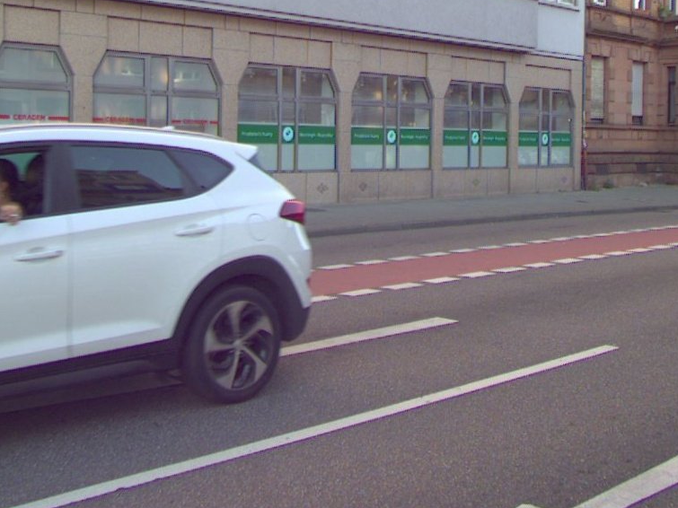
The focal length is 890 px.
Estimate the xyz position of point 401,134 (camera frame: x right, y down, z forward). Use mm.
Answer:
(1564, -2899, 22225)

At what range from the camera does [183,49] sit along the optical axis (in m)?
17.4

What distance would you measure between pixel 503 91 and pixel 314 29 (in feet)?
25.6

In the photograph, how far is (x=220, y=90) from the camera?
59.5ft

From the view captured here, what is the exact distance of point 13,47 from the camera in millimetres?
14950

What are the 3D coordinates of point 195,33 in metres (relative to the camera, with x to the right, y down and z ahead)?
(-2.91, -4.27, 17.52)

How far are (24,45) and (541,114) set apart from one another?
16162mm

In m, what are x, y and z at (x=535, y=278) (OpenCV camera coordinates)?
(2.29, 0.26, 10.70)

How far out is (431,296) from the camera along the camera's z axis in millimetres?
9322

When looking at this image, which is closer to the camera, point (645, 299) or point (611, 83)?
point (645, 299)

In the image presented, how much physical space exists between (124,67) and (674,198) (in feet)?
53.0

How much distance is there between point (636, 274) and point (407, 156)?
11856mm

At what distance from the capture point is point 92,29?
52.0 feet

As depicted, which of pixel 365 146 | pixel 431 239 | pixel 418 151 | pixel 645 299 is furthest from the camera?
pixel 418 151

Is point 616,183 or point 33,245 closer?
point 33,245

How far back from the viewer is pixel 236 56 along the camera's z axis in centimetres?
1822

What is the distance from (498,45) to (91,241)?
70.0ft

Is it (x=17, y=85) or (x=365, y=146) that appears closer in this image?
(x=17, y=85)

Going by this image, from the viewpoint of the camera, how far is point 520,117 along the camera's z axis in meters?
25.5

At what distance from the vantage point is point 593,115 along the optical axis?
28.4 metres

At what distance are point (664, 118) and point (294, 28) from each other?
56.8 feet

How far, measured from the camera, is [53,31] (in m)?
15.4

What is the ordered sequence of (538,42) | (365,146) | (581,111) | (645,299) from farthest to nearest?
(581,111)
(538,42)
(365,146)
(645,299)
